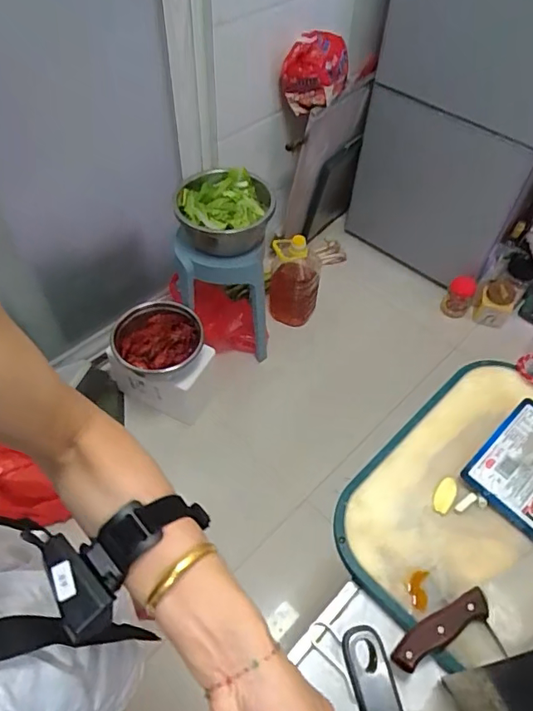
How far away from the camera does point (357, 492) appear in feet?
2.258

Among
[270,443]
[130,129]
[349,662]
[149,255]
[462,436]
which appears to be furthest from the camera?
[270,443]

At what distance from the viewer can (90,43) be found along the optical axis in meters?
1.234

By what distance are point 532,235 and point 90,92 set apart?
5.243 ft

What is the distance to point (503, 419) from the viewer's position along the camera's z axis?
734mm

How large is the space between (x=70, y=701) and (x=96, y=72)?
1.319m

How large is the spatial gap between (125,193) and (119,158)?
0.292 ft

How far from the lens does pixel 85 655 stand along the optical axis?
0.510 metres

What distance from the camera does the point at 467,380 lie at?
80.2 cm

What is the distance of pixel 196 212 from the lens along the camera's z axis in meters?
1.349

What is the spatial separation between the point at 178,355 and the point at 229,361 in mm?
346

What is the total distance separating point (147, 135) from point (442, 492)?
3.522 ft

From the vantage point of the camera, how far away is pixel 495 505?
0.675 m

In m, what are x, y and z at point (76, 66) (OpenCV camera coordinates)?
(-0.465, -0.709, 1.235)

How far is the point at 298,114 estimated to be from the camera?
1.525 meters

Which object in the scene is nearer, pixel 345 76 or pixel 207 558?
pixel 207 558

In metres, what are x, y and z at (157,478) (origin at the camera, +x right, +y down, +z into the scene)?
(-0.084, 0.094, 0.389)

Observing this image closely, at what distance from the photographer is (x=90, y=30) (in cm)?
121.3

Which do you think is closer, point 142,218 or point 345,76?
point 142,218

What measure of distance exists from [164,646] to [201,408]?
672 millimetres

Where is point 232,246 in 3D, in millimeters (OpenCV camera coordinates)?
(-93, -296, 1365)

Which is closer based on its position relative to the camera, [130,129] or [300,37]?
[130,129]

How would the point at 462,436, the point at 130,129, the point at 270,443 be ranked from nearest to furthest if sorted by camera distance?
the point at 462,436 < the point at 130,129 < the point at 270,443
